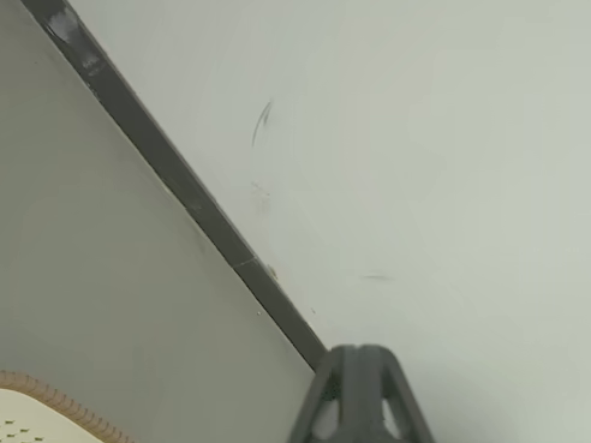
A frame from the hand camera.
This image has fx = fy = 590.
[request] Measure the straight-line distance from point [417, 159] to point [406, 33]. I need it in centimeters.
[reply] 14.9 centimeters
[request] How far does point [184, 251] lie from the point of view of this shot (centimeters)?
[reply] 84.5 centimeters
[request] Compute the depth of point [417, 159] in camera coordinates. I need it in centimeters.
[reply] 74.6 centimeters
[request] How far away does point [59, 262] sit from the point where this was shot (centimeters)?
[reply] 67.5 centimeters
[request] Tell me the distance between point [346, 113] and point [359, 162]. I need it in centimeters.
[reply] 6.5 centimeters
[request] Find the depth of point [406, 33]. I need it in centimeters.
[reply] 68.1 centimeters
[request] distance from camera to point [359, 162] (centimeters)?
[reply] 77.1 centimeters
